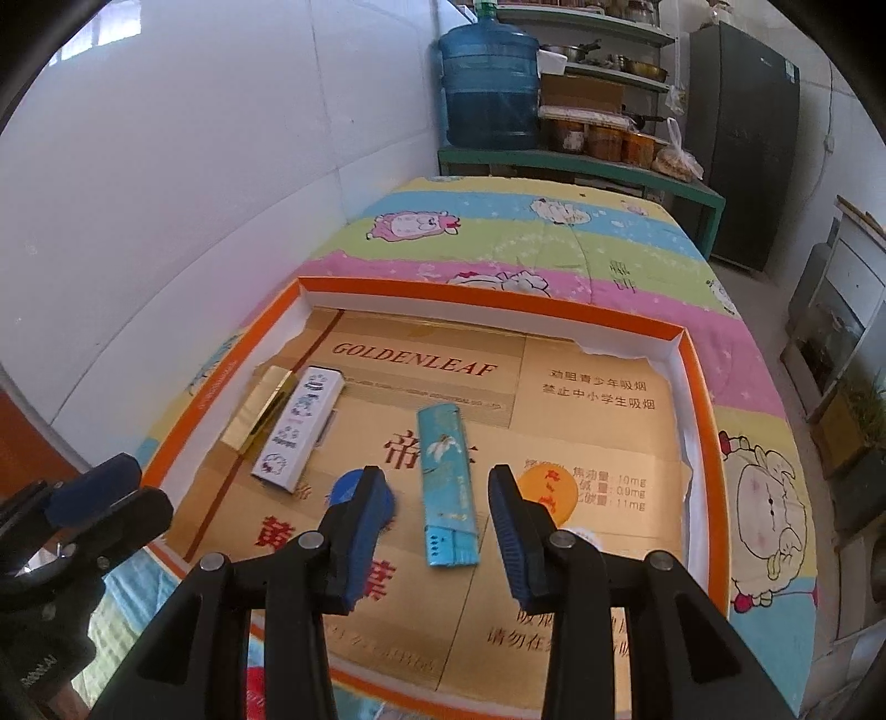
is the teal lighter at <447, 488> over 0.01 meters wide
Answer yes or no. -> Yes
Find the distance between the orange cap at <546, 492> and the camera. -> 0.143 meters
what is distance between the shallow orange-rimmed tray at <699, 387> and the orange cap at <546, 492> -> 0.116 meters
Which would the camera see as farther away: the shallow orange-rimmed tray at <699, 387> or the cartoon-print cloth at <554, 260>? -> The cartoon-print cloth
